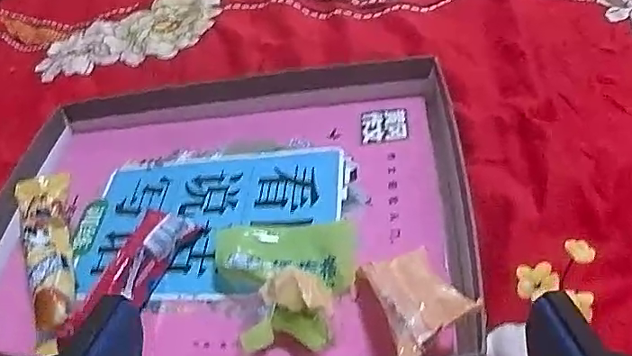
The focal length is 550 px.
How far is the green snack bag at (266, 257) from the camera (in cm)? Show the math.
Physical size ≈ 7.2 cm
Edges: (215, 257), (354, 257)
Size in the image = 354 − 215 = 139 px
Depth = focal length × physical size / size in the image = 550 × 7.2 / 139 = 28.5 cm
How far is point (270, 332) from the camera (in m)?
0.228
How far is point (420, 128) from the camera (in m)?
0.358
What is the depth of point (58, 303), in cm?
26.2
